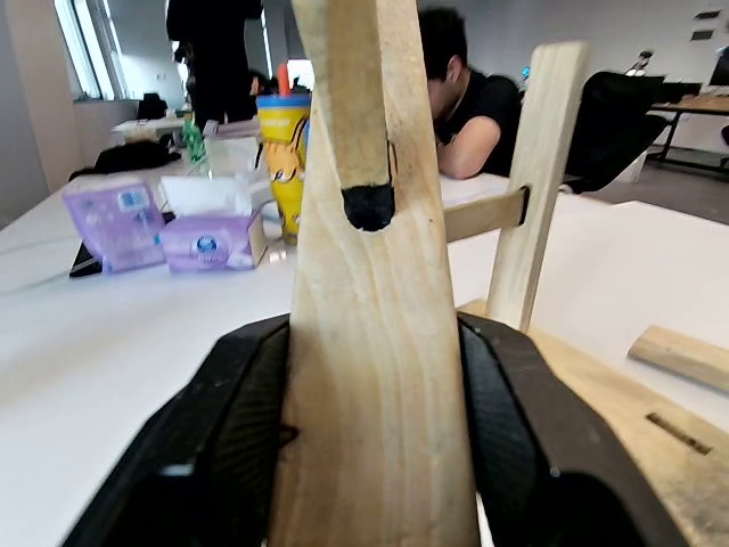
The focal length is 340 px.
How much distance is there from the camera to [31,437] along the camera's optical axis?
0.840 ft

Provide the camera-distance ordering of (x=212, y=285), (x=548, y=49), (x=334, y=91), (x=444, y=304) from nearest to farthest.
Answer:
(x=334, y=91) → (x=444, y=304) → (x=548, y=49) → (x=212, y=285)

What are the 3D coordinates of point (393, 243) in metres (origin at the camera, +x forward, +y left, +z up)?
(0.087, -0.006, 0.014)

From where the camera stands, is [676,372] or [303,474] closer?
[303,474]

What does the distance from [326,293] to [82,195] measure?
520mm

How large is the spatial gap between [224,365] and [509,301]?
0.276m

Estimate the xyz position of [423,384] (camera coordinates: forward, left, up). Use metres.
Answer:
(0.077, -0.011, -0.019)

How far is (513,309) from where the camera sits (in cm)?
29.9

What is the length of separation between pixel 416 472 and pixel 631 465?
3.7cm

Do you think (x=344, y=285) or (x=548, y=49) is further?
(x=548, y=49)

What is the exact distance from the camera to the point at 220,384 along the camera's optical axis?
62 millimetres

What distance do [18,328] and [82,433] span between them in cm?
23.1

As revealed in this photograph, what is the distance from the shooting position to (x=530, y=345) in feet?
0.236

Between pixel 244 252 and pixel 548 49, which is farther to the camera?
pixel 244 252

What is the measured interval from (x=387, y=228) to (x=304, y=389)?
0.044 meters

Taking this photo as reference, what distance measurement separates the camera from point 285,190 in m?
0.541

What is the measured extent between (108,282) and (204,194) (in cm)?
17.9

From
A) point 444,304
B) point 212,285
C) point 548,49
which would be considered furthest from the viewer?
point 212,285

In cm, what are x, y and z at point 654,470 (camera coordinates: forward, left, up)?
(19.5, -16.1, -9.7)

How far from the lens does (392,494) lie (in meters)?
0.070

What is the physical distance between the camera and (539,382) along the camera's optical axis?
6.1 centimetres

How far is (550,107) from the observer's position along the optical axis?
0.836ft

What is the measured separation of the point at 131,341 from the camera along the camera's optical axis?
0.359m
